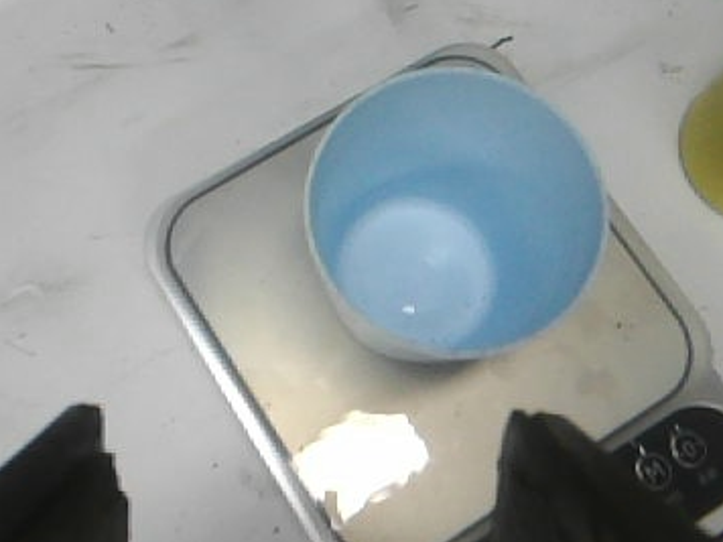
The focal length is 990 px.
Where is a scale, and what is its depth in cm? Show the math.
Pixel: (382, 447)
Opposite edges: (282, 488), (660, 266)
Size in the image = sqrt((660 - 282)^2 + (488 - 266)^2) = 438 px
Physical size ≈ 14.4 cm
Distance from the camera = focal length * physical size / size in the image = 990 * 14.4 / 438 = 32.5 cm
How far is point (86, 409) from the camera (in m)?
0.114
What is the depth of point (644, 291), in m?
0.330
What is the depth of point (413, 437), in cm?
31.4
